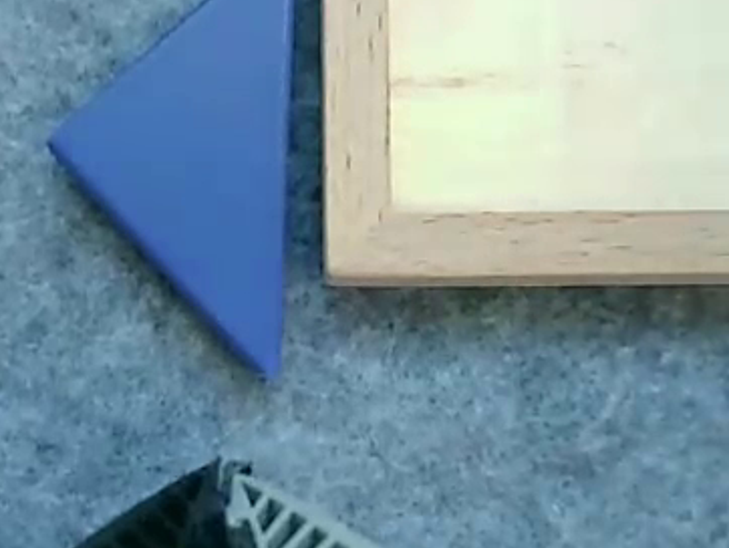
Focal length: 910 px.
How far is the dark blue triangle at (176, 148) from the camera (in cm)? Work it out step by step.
True size ≈ 3.3 cm
Edge pixels: (49, 144), (286, 153)
Size in pixels = √((286 − 49)² + (153 − 144)²) = 237 px
Depth = focal length × true size ÷ size in pixels = 910 × 3.3 ÷ 237 = 12.7 cm
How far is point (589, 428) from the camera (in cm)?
13.4
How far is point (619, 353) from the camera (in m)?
0.135
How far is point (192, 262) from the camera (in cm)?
12.6
